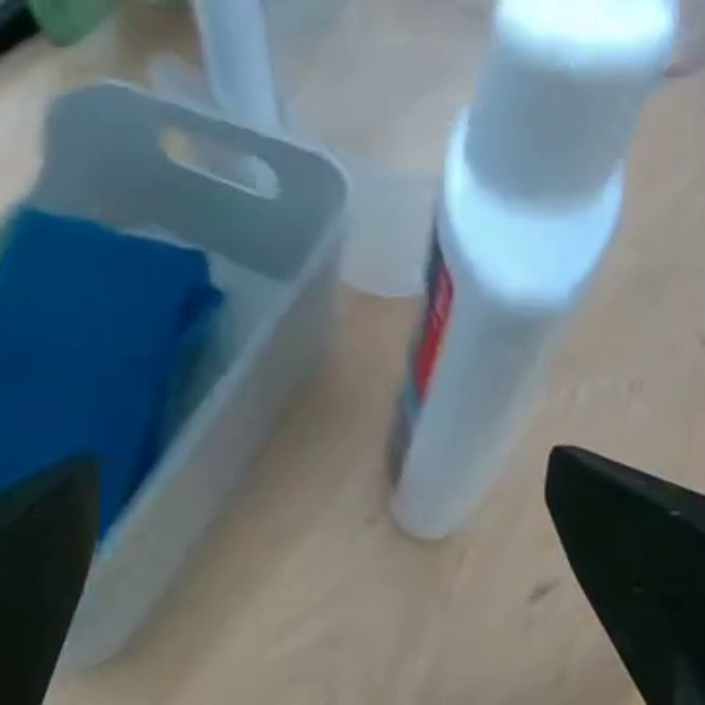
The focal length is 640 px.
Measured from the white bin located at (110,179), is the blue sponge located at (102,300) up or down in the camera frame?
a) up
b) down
b
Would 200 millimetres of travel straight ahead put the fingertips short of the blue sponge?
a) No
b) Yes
a
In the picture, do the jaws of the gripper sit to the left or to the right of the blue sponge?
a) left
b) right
b
